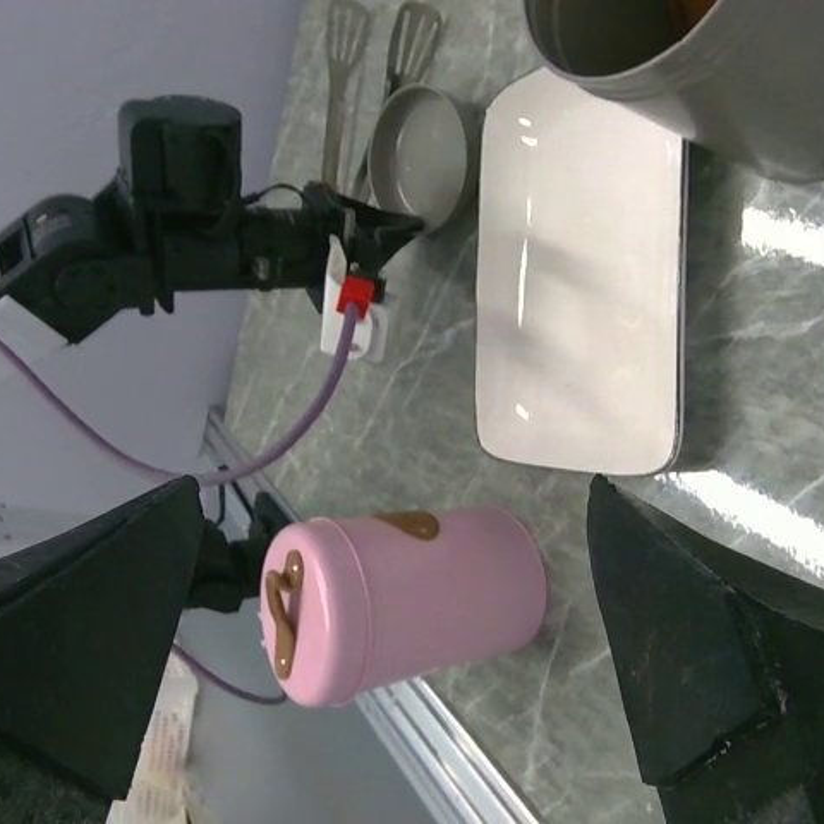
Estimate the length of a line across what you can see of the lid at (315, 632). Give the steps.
Real size ≈ 10.0 cm
Edge pixels: (306, 523), (322, 704)
Size in pixels = √((322 - 306)² + (704 - 523)²) = 182 px
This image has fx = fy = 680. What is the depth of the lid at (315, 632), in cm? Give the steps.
Depth = focal length × real size / size in pixels = 680 × 10.0 / 182 = 37.4 cm
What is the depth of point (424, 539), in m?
0.418
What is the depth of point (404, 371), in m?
0.585
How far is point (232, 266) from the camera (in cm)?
44.3
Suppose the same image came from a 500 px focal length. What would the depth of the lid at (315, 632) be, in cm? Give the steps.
Depth = focal length × real size / size in pixels = 500 × 10.0 / 182 = 27.5 cm
